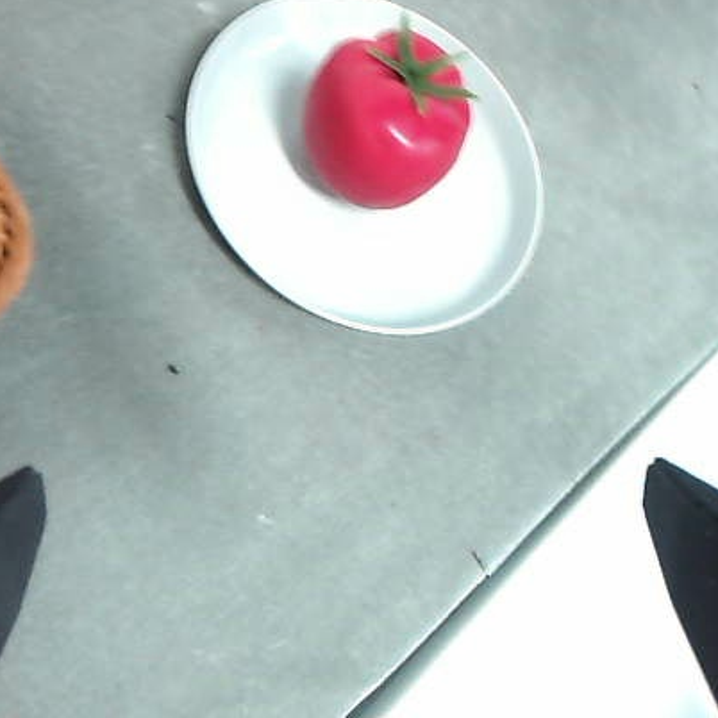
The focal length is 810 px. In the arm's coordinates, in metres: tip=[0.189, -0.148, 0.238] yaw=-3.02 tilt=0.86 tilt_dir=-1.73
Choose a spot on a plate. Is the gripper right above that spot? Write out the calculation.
Plate: at (424, 267)
Where the gripper would land: (171, 612)
Offset right in the picture ≈ 0.108 m
Offset up in the picture ≈ 0.162 m
Picture right, in the arm's axes = (cos(yaw), sin(yaw)) = (cos(-3.02), sin(-3.02)) = (-0.993, -0.121)
Picture up, in the arm's axes = (-sin(yaw), cos(yaw)) = (0.121, -0.993)
Move = offset right × picture right + offset up × picture up = 0.108 × (-0.993, -0.121) + 0.162 × (0.121, -0.993) = (-0.088, -0.174) m
New position = tip + move = (0.189, -0.148) + (-0.088, -0.174) = (0.101, -0.322) m
Distance to move = √((-0.088)² + (-0.174)²) = 0.195 m
Lined up (within 0.02 m)? 0.195 ≥ 0.02, so no
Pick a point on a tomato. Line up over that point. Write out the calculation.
Tomato: at (388, 102)
Where the gripper would land: (171, 612)
Offset right in the picture ≈ 0.065 m
Offset up in the picture ≈ 0.201 m
Picture right, in the arm's axes = (cos(yaw), sin(yaw)) = (cos(-3.02), sin(-3.02)) = (-0.993, -0.121)
Picture up, in the arm's axes = (-sin(yaw), cos(yaw)) = (0.121, -0.993)
Move = offset right × picture right + offset up × picture up = 0.065 × (-0.993, -0.121) + 0.201 × (0.121, -0.993) = (-0.040, -0.207) m
New position = tip + move = (0.189, -0.148) + (-0.040, -0.207) = (0.149, -0.355) m
Distance to move = √((-0.040)² + (-0.207)²) = 0.211 m
Already lined up (within 0.02 m)? 0.211 ≥ 0.02, so no
